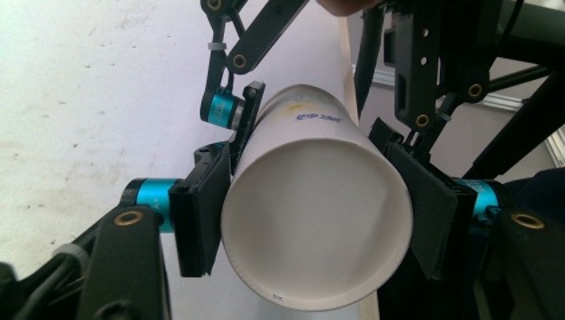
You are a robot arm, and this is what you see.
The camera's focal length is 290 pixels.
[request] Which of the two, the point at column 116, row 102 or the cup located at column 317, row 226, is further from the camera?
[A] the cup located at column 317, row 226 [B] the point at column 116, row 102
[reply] [B] the point at column 116, row 102
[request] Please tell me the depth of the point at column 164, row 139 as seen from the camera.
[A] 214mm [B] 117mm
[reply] [A] 214mm
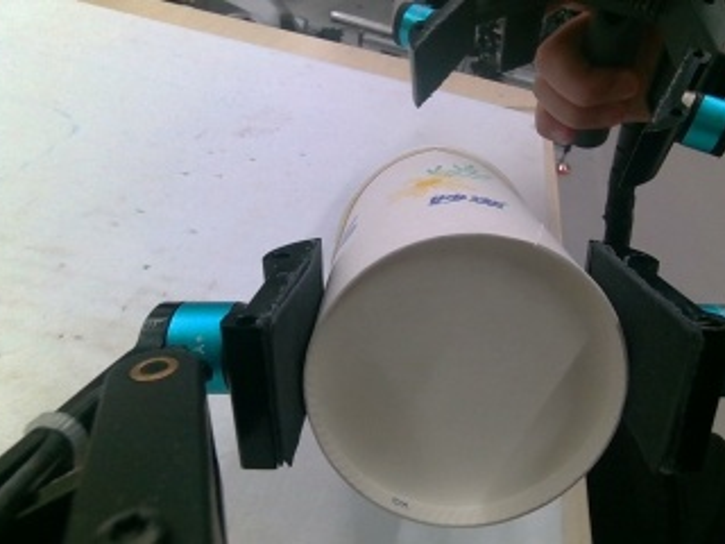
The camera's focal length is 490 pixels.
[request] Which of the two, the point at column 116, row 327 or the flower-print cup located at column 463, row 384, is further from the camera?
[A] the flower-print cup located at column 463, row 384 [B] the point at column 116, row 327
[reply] [B] the point at column 116, row 327
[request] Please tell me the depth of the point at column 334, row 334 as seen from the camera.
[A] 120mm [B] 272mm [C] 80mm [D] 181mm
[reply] [C] 80mm
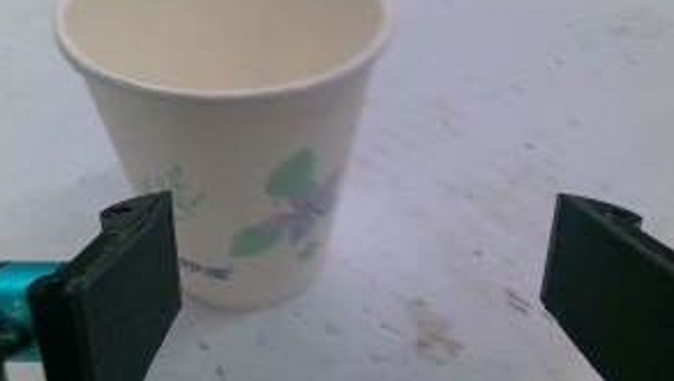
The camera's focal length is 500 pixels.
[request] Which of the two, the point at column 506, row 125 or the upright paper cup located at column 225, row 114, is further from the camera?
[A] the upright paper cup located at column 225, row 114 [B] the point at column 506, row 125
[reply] [B] the point at column 506, row 125
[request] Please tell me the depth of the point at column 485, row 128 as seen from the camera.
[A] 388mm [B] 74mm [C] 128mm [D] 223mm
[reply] [D] 223mm
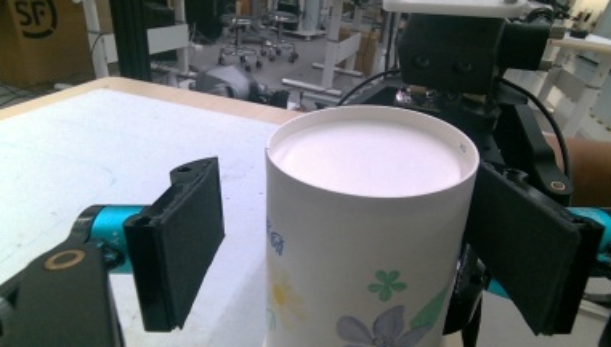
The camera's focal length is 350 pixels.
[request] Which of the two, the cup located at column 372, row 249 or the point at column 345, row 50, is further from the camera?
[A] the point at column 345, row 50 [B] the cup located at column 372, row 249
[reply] [A] the point at column 345, row 50
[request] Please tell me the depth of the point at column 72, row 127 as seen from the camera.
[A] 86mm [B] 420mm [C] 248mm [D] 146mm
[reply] [B] 420mm
